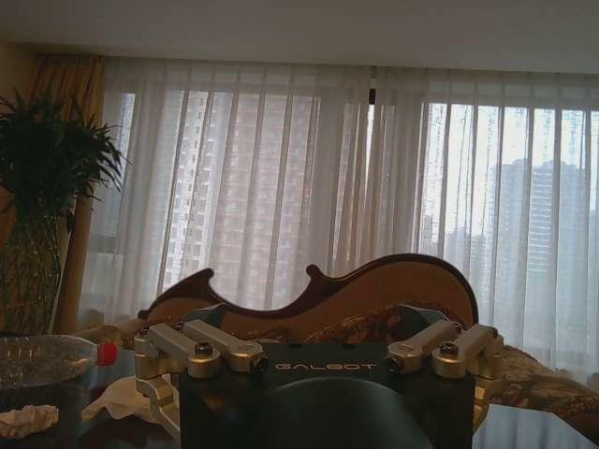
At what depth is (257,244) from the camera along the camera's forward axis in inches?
98.88

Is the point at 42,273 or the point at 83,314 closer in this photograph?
the point at 42,273

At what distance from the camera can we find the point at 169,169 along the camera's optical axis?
263.9cm

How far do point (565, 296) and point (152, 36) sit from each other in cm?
303.6

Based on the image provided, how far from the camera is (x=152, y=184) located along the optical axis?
2644 mm

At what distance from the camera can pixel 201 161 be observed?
2618mm

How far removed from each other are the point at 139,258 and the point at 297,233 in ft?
3.73

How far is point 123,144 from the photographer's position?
2.70 metres

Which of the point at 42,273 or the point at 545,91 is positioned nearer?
the point at 42,273

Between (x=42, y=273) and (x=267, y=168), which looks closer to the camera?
(x=42, y=273)

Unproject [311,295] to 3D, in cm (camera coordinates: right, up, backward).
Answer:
(7.6, -34.2, -185.6)

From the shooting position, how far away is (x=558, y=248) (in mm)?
2301

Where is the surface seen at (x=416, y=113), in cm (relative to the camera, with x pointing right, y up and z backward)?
(83.2, 78.6, -251.7)

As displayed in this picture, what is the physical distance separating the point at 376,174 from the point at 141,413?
90.12 inches

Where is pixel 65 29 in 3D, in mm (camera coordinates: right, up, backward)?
(-1433, 1235, -2257)

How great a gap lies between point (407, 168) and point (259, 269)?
1216mm

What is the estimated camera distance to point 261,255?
2501 mm

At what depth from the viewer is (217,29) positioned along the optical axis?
2.10 m

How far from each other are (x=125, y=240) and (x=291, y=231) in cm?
120.2

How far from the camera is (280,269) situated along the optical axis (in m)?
2.48

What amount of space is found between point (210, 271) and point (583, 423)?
1580 mm
